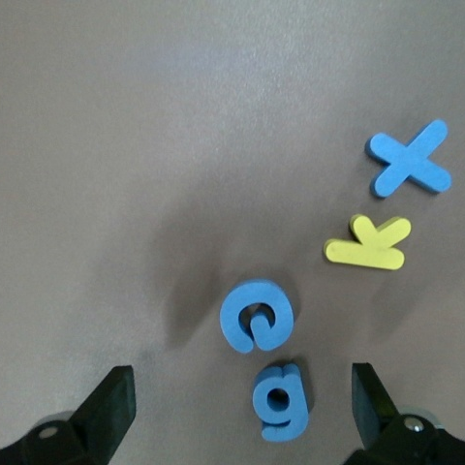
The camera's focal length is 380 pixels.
Is the blue plus at (407, 160) less than 70 millimeters from where the fingers end? No
how much do we shift the wrist sideways to center the fingers on the small blue digit at (284, 417)
In mm, please. I'd say 18 millimeters to the right.
